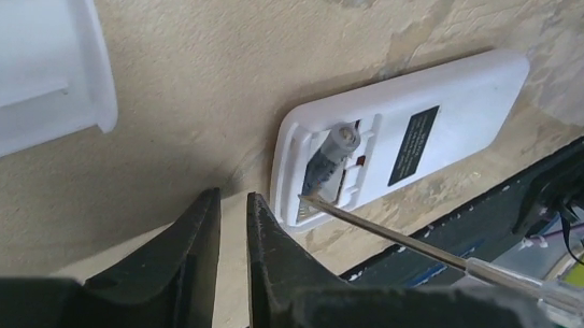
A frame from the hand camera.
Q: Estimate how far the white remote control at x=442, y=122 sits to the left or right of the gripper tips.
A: Right: 8.6 cm
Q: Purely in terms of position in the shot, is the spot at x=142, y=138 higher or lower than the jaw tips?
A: Higher
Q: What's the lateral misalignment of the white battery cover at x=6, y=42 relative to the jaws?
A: Left: 4.3 cm
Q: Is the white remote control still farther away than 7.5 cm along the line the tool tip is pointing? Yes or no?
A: No
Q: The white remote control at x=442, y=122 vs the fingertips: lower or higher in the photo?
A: Higher
